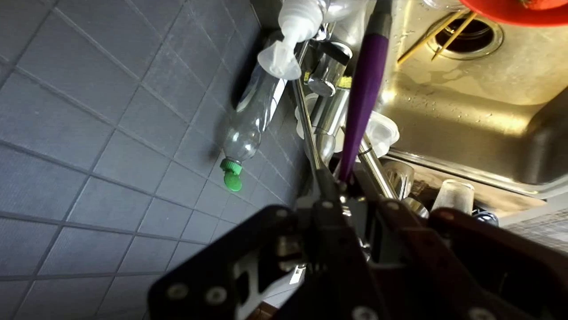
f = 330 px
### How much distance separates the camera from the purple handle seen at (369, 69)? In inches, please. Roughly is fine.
Roughly 5 in.

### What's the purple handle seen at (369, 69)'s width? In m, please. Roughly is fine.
Roughly 0.01 m.

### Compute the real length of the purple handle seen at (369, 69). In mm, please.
Roughly 66 mm.

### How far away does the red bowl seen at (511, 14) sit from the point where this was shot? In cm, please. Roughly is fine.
Roughly 26 cm.

